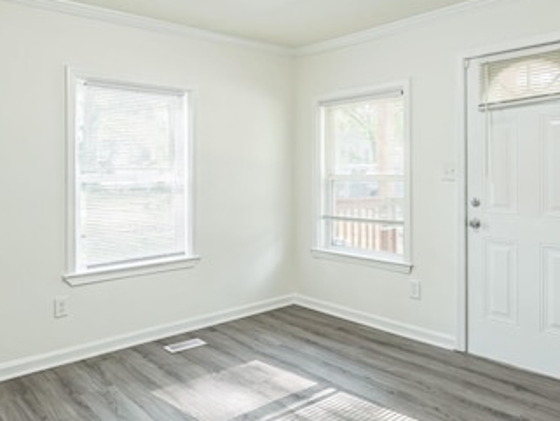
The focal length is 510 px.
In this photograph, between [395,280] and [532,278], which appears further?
[395,280]

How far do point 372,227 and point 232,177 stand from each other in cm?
132

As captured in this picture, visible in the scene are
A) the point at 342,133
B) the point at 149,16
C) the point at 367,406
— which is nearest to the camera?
the point at 367,406

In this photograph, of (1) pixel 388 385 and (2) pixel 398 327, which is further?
(2) pixel 398 327

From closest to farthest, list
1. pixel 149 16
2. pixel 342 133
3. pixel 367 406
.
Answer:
1. pixel 367 406
2. pixel 149 16
3. pixel 342 133

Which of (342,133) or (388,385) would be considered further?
(342,133)

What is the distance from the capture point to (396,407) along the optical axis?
2.96 metres

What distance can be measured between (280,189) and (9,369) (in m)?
2.69

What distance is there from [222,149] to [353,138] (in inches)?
47.1

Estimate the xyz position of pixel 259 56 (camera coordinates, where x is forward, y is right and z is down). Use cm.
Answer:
(464, -20, -144)

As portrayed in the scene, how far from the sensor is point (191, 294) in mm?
4279

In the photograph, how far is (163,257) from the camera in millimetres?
4144

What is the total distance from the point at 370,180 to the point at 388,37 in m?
1.22

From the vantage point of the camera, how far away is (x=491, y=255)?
11.9 feet

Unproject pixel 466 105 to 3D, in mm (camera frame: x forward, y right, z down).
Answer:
(3658, 1349, -767)

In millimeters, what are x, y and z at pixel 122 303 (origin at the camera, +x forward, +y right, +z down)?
(3868, -1195, 691)

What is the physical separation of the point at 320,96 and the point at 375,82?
2.15 feet

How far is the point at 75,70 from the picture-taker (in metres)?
3.50

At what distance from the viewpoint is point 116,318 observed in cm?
384

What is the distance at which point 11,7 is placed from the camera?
10.5ft

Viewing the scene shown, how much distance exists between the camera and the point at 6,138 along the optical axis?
323 centimetres

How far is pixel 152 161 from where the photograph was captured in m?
4.03

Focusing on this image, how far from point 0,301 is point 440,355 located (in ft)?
9.95
